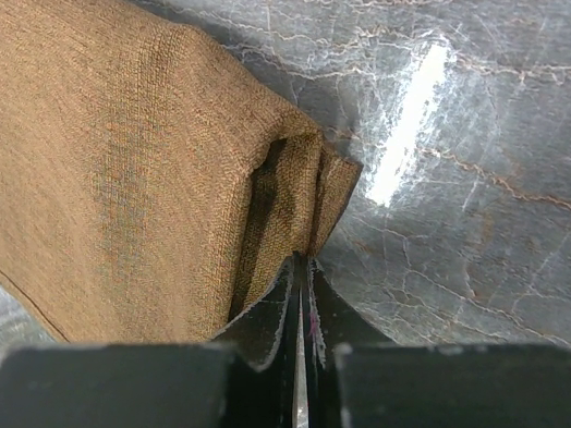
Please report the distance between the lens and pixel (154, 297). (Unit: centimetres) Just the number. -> 19.9
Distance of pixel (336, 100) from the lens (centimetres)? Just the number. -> 12.8
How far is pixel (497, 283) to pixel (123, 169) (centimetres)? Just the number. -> 14.2
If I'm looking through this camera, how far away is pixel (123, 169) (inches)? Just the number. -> 6.9
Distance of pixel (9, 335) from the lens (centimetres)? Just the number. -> 37.4
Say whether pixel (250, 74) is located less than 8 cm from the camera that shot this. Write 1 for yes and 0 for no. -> 0
